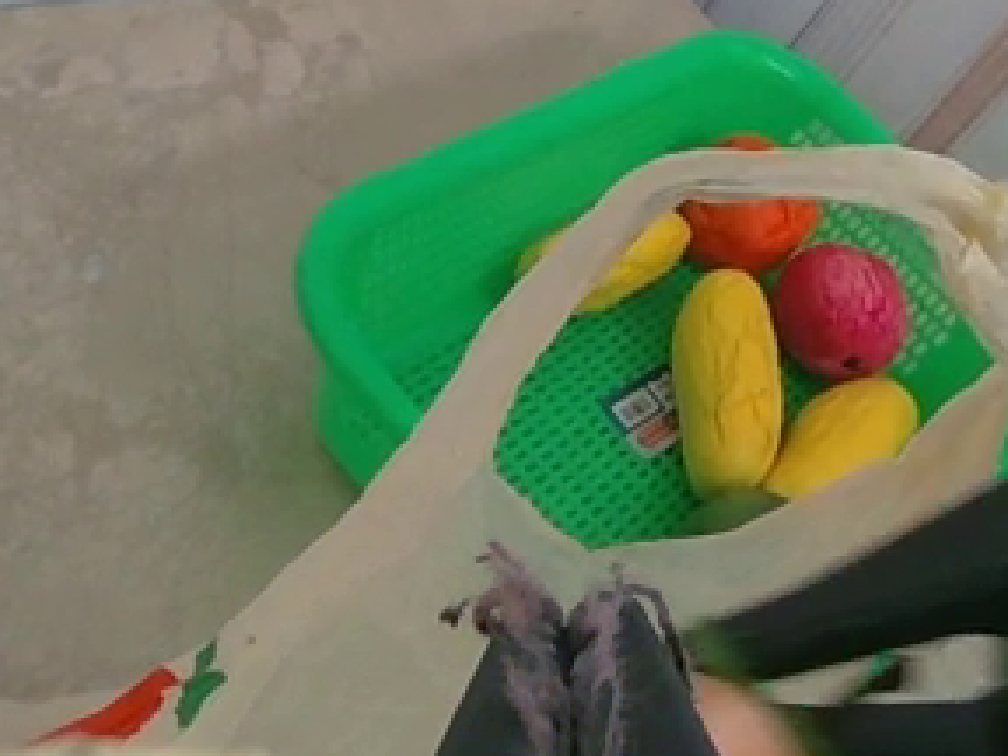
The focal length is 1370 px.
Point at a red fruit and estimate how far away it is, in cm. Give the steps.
Pixel: (838, 302)
Edges: (825, 247), (857, 376)
Size in the image = √((857 − 825)² + (376 − 247)²) = 133 px
Real size ≈ 6.7 cm
Distance = focal length × real size / size in the image = 1370 × 6.7 / 133 = 69.0 cm
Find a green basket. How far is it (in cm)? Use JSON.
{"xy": [411, 253], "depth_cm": 58.0}
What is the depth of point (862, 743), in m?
0.197
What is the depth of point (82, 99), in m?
0.634
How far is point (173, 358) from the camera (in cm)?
56.2
